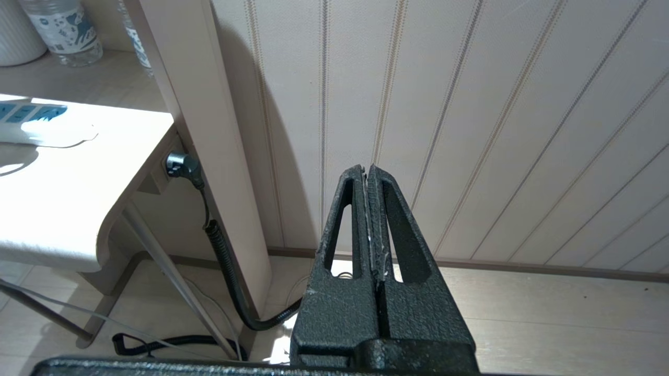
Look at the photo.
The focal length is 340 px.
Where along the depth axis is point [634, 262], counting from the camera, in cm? 105.2
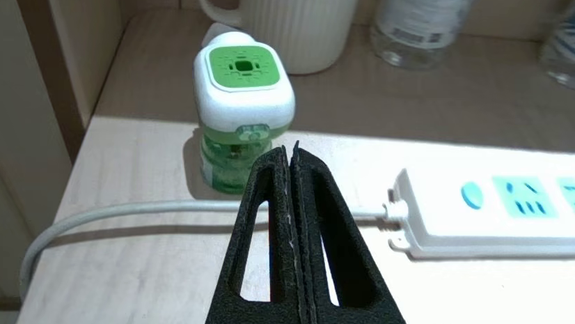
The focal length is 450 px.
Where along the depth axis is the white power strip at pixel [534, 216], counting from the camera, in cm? 26.5
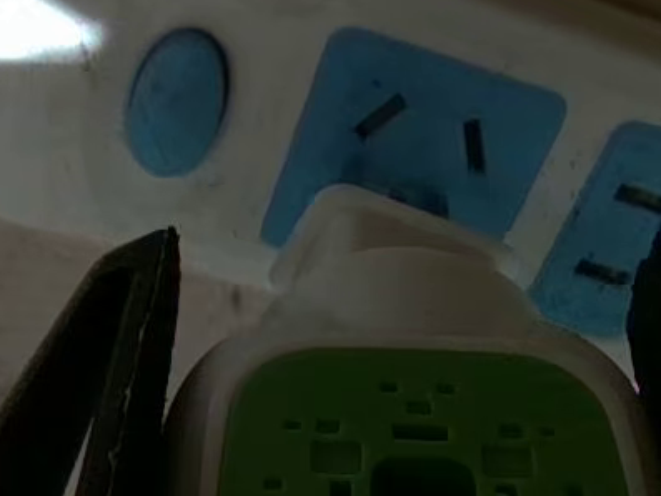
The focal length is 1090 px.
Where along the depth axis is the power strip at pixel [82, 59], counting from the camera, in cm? 15.7
